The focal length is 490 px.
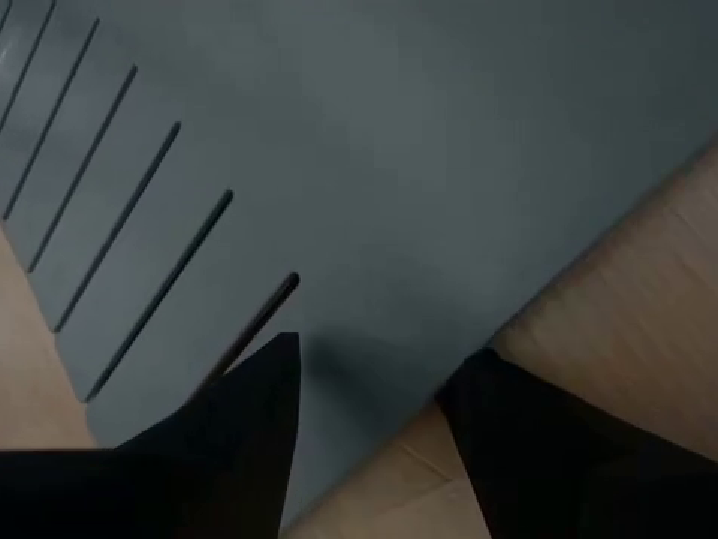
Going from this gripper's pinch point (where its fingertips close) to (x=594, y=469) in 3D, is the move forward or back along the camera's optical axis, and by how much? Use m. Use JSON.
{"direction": "back", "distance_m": 0.052}

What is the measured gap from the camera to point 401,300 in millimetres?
104

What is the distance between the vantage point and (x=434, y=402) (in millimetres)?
107

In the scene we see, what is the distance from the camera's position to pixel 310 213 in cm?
11.6

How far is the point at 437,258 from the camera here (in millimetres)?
101

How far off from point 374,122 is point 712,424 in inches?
3.30

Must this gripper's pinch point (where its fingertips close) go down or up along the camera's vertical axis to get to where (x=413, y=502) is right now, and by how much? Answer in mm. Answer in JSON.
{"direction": "down", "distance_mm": 33}

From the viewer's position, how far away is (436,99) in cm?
10.2

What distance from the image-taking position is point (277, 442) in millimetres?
82

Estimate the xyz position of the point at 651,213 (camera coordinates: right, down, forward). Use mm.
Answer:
(50, -10, 87)

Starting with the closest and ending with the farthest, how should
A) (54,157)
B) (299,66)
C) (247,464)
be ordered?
(247,464), (299,66), (54,157)

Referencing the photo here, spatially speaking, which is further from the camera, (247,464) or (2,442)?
(2,442)

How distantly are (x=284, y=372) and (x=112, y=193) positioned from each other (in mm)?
102

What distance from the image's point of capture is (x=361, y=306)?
0.356 feet

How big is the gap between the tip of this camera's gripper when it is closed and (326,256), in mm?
25

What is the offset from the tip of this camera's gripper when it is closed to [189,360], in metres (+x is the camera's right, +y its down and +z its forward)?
(-0.052, 0.006, 0.024)

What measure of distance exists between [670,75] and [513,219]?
1.32 inches

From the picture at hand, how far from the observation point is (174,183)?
0.453 ft

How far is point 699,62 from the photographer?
3.20 inches

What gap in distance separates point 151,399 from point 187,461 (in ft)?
0.317

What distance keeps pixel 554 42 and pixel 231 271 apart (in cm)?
8.9

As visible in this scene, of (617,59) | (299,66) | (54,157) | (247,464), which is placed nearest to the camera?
(247,464)

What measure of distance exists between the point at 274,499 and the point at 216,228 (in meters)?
0.074

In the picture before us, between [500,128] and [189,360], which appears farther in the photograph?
[189,360]

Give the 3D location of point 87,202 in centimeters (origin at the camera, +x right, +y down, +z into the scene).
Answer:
(-9.2, -2.2, 15.8)

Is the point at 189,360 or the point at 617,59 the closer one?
the point at 617,59

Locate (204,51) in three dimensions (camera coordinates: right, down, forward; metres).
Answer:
(-0.044, -0.061, 0.134)
